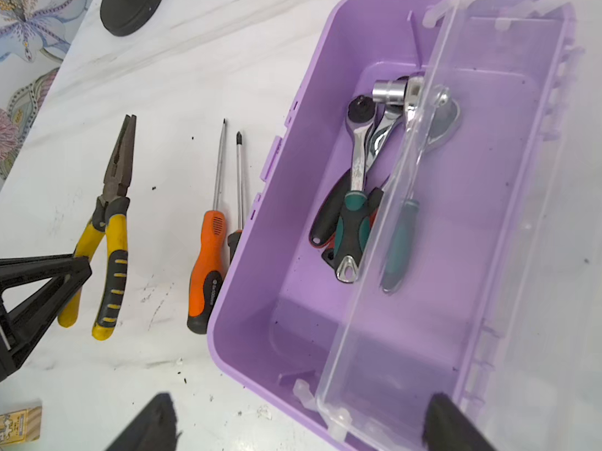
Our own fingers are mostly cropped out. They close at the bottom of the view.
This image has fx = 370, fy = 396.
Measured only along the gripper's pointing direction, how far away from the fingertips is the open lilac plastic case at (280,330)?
16.4 centimetres
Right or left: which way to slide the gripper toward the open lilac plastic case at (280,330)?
Left
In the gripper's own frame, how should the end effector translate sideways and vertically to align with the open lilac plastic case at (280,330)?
Left 1.0 centimetres, then down 13.0 centimetres
